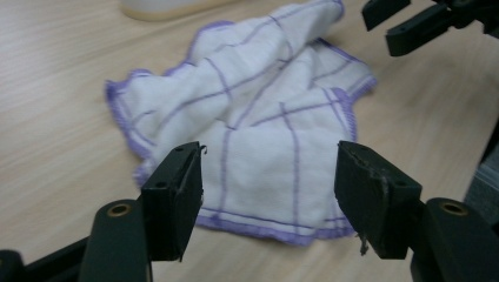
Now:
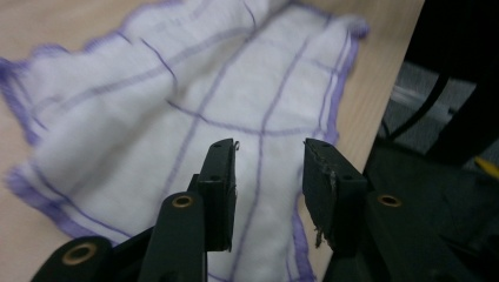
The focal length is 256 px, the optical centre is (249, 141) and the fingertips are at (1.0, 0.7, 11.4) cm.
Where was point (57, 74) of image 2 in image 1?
[149, 92]
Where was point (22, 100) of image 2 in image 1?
[124, 114]
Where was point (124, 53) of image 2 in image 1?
[195, 75]
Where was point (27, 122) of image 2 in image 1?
[129, 133]
